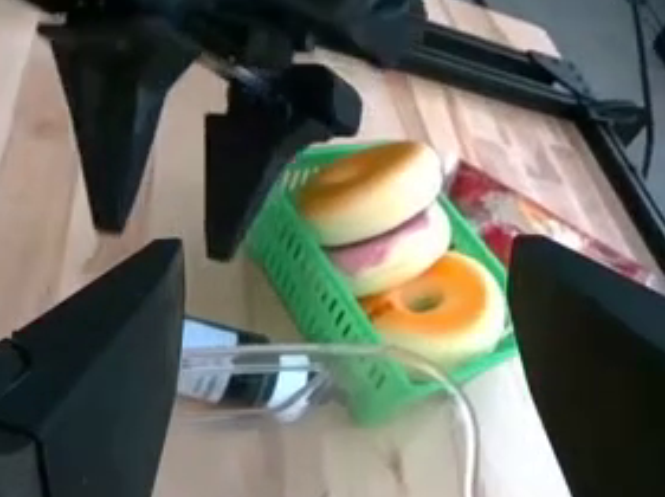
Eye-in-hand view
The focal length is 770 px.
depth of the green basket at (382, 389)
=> 0.364 m
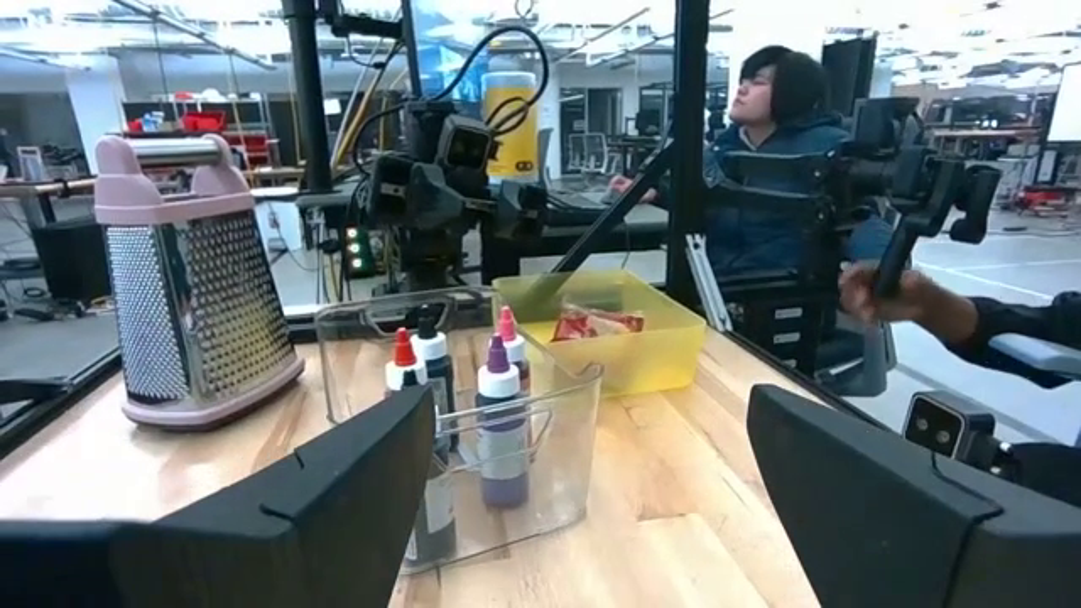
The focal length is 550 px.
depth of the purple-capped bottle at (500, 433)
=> 0.311 m
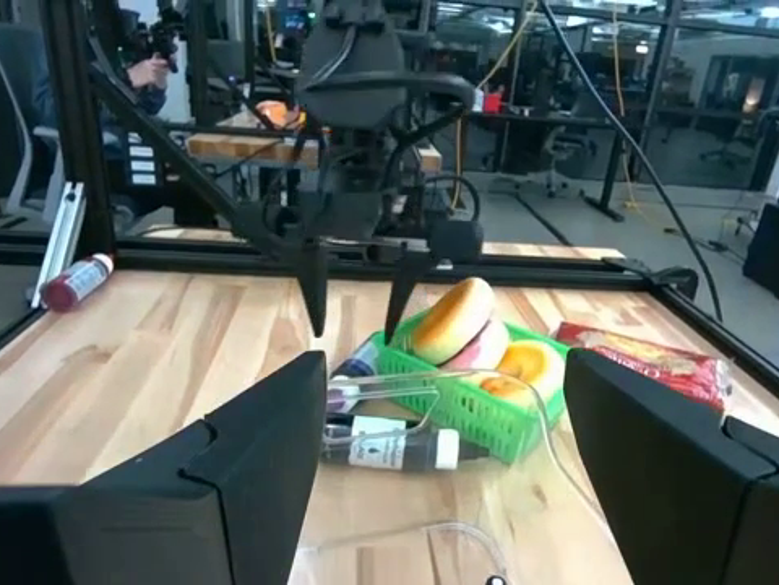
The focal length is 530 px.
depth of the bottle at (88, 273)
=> 0.570 m
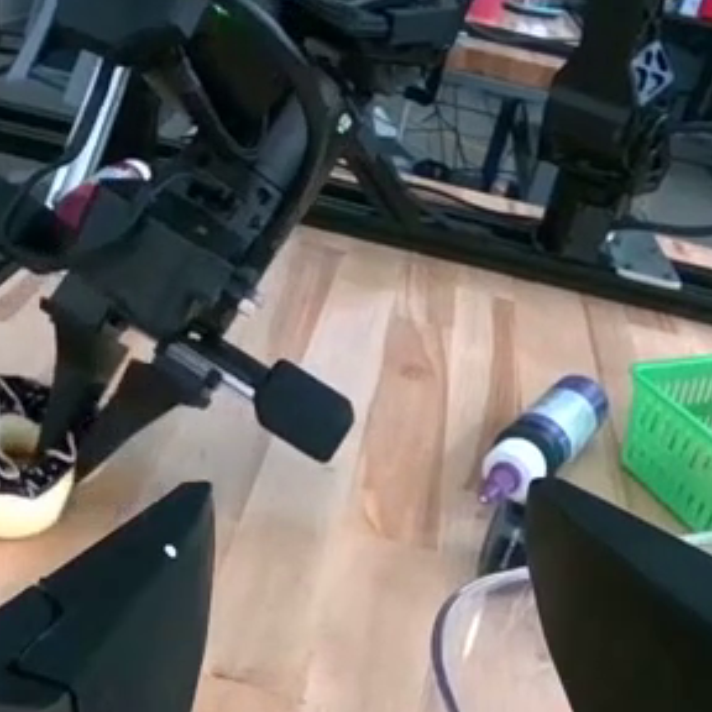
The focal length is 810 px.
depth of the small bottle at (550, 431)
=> 0.400 m
